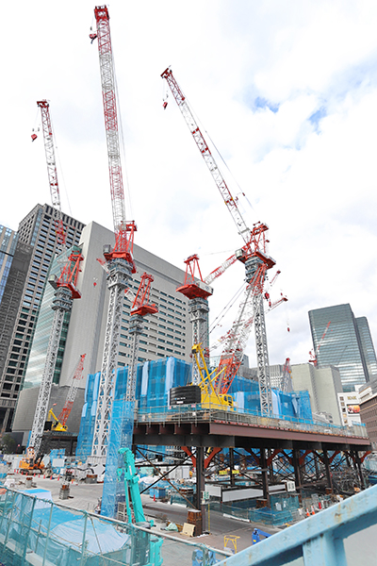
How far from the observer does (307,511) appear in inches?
1289

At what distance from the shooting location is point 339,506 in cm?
240

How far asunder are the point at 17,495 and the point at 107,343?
53.9 meters

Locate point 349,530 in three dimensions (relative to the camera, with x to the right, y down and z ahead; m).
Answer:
(1.13, 1.74, 2.35)

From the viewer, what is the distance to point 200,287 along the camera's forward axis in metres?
71.1

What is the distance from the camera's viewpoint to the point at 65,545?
31.4 ft

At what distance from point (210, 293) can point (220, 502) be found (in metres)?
42.7

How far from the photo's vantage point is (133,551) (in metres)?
8.16

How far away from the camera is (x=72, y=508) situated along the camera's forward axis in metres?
9.78

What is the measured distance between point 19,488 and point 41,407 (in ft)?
117

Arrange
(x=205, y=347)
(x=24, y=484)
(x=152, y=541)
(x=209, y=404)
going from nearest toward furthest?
(x=152, y=541) → (x=209, y=404) → (x=24, y=484) → (x=205, y=347)

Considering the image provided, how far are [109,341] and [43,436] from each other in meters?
32.1

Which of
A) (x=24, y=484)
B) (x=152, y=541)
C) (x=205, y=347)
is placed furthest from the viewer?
(x=205, y=347)

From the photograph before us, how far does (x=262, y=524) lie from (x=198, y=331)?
41792mm

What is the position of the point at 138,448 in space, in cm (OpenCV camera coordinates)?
(-499, 1637, 3303)

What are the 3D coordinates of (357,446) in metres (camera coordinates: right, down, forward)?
(26.89, 25.99, 53.06)

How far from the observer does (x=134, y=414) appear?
31031mm

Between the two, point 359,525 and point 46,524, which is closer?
point 359,525

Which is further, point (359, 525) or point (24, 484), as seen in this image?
point (24, 484)

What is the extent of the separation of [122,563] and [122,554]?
299 millimetres

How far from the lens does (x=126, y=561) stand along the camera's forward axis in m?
8.18

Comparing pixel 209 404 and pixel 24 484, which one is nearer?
pixel 209 404

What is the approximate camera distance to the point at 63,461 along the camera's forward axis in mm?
66562
